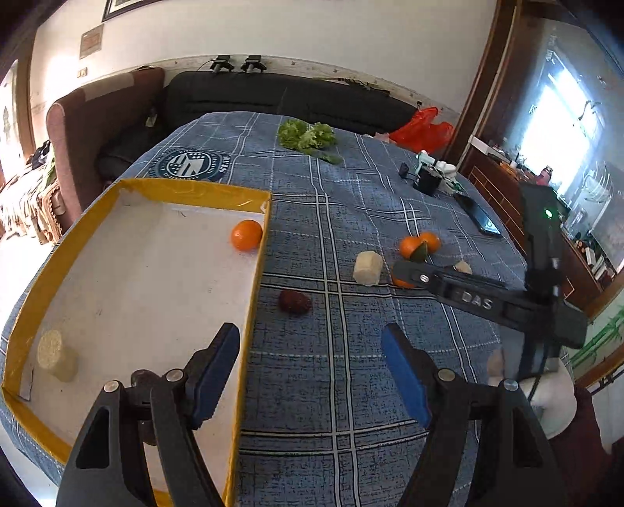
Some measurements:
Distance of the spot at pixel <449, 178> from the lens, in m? About 0.497 meters.
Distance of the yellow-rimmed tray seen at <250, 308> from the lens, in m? About 0.168 meters.
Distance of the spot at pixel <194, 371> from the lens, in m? About 0.074 meters.
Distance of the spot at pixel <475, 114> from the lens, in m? About 1.153 meters.
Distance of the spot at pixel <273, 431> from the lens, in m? About 0.146 meters.
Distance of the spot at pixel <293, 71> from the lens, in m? About 1.269 meters.
